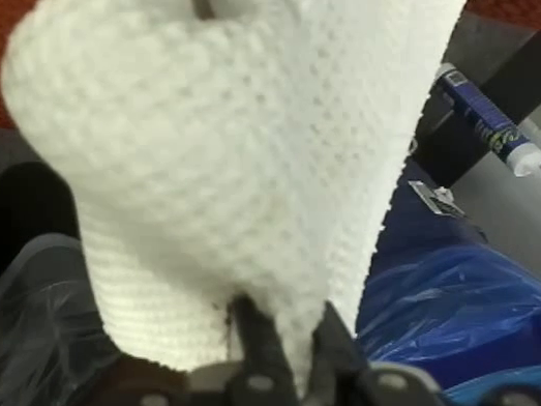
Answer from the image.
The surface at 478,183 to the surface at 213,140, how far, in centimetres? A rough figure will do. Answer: about 181 cm
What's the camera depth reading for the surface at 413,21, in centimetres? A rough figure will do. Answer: about 20 cm
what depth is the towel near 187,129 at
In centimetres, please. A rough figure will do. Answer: about 16 cm
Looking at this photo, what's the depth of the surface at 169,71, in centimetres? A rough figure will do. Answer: about 16 cm
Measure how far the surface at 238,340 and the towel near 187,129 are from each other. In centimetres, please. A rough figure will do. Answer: about 4 cm
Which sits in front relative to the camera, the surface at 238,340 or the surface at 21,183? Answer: the surface at 238,340
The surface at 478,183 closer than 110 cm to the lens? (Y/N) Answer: N
